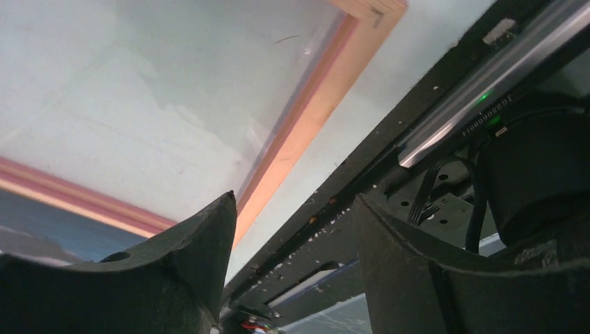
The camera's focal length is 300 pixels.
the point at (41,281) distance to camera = 39 millimetres.
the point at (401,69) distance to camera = 173 millimetres.
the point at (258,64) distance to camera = 186 millimetres.
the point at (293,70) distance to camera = 185 millimetres.
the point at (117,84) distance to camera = 216 millimetres.
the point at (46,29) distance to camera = 192 millimetres.
